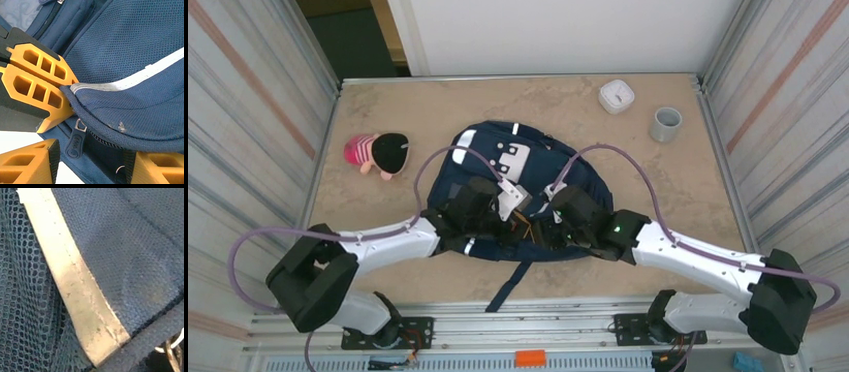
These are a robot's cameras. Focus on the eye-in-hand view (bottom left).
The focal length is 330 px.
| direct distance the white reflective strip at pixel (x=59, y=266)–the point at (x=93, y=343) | 2.4 centimeters |
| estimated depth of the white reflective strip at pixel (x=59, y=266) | 8.5 centimeters |
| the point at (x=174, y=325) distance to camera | 6.8 centimeters |
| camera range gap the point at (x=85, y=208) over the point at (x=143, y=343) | 2.2 centimeters |
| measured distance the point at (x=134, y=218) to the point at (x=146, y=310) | 2.6 centimeters |
